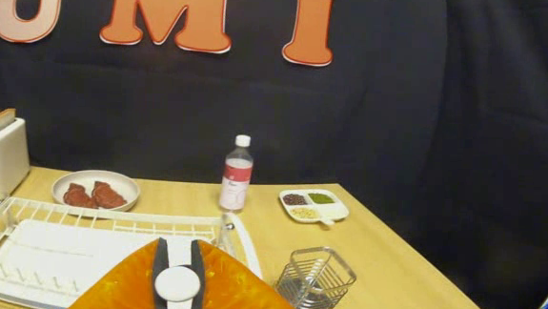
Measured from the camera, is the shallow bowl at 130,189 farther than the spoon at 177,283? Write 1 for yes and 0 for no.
1
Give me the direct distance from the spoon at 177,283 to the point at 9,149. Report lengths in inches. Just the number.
23.8
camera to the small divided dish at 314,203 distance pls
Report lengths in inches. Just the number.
29.5
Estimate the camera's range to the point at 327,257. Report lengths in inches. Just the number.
22.2
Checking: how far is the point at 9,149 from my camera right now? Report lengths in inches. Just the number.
18.0
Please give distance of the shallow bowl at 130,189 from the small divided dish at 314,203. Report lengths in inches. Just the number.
17.0
